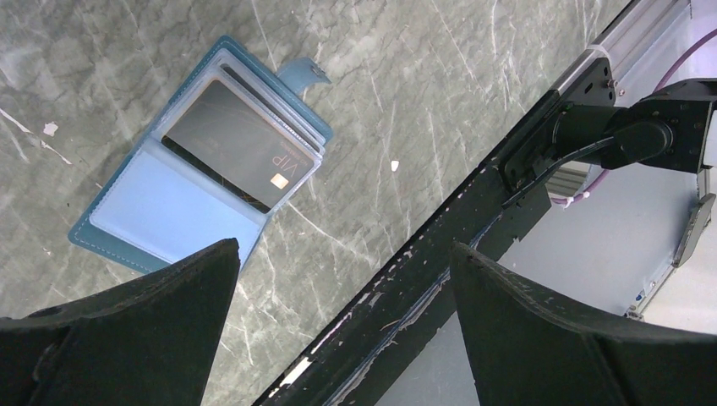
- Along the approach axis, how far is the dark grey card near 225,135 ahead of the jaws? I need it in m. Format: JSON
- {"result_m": 0.101}
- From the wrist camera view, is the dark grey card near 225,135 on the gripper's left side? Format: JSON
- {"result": true}
